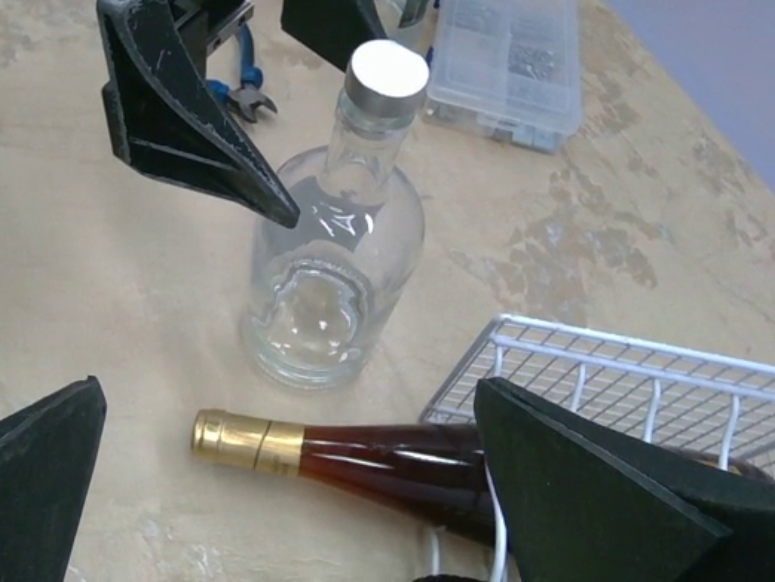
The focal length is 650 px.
Prompt: Is the pliers located on the left relative to the gripper in this image?
Response: yes

Prompt: What forward distance along the gripper's axis separates the fingertips from the wine bottle at (411, 466)? A rough figure will do. Reply in plain English.
Response: Along the gripper's pointing direction, the wine bottle at (411, 466) lies ahead of the fingertips by 90 mm.

Prompt: If the hand keeps moving straight where it points, how far until the fingertips are level with the pliers? A rough figure will do. Reply in plain English.
Response: Ignoring sideways offset, the pliers are ahead of the fingertips along the tool axis by 404 mm.

Prompt: If I wanted my jaws lined up with the wine bottle at (411, 466), how far would I slide sideways? A rough figure will do. Reply in plain English.
Response: The lateral shift required before the jaws line up with the wine bottle at (411, 466) is 65 mm to the right.

